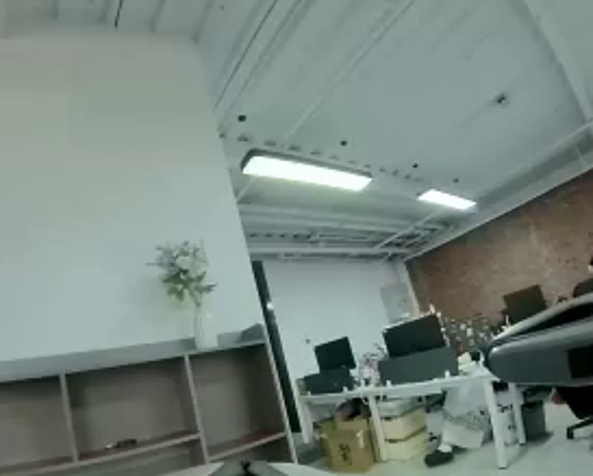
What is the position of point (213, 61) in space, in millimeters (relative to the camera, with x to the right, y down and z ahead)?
(-480, -1123, 1968)

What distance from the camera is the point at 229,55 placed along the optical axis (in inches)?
77.20

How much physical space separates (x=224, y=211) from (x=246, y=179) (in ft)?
6.476

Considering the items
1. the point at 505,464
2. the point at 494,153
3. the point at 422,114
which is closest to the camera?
the point at 505,464

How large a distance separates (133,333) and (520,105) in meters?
4.004

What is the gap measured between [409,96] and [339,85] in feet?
2.259

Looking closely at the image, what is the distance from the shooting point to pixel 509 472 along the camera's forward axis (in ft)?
6.190

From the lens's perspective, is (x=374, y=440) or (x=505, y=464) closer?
(x=505, y=464)

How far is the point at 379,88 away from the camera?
2605 millimetres

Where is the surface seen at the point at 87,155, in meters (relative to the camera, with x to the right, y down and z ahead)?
(-0.725, -0.324, 1.038)

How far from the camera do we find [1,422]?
52.5 cm

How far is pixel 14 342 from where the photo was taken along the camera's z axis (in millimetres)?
649

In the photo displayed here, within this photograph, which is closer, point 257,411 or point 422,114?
point 257,411

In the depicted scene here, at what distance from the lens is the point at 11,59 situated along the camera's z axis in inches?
40.50

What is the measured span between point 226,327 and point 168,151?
74.0cm

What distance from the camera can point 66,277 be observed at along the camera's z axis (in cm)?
81.6

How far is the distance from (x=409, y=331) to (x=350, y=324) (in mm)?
2163

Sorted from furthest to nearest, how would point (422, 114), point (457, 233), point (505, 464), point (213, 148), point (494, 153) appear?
point (457, 233), point (494, 153), point (422, 114), point (505, 464), point (213, 148)

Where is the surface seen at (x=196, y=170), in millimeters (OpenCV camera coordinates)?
(-392, -280, 1291)

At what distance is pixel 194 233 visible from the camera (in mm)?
1145

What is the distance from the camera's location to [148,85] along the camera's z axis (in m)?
1.370

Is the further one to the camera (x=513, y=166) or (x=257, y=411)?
(x=513, y=166)

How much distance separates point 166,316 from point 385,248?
526.7 cm
